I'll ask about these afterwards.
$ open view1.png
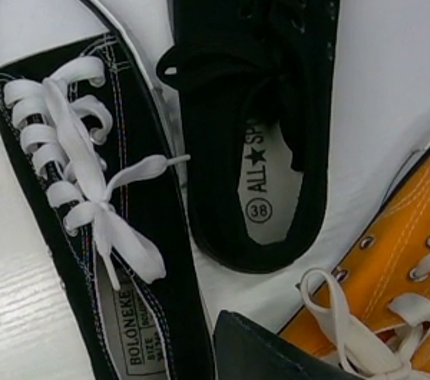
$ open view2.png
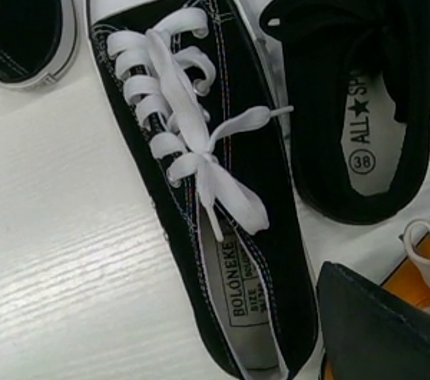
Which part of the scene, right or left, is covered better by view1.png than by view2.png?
right
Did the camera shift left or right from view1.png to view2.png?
left
